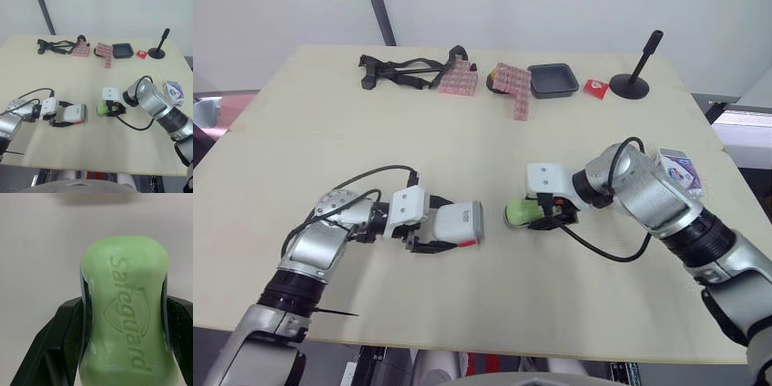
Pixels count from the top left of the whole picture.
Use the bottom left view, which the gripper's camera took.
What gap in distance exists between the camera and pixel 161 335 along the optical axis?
0.075m

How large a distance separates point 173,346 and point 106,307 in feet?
0.130

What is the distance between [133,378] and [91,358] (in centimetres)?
2.2

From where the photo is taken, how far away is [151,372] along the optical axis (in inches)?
2.71

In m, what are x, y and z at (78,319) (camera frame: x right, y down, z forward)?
(-0.009, 0.015, 0.077)

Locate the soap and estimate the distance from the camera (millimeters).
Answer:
(126, 321), 72 millimeters

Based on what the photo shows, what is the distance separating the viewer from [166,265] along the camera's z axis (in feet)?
0.261

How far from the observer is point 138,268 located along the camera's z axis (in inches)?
2.89

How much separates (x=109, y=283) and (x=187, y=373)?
0.053 m

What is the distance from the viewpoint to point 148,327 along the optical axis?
7.2 centimetres

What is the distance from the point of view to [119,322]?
72 millimetres

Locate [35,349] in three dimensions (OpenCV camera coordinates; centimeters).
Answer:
(-2.3, 2.3, 6.1)

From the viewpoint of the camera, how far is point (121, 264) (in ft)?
0.244

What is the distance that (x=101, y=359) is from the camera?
72 millimetres
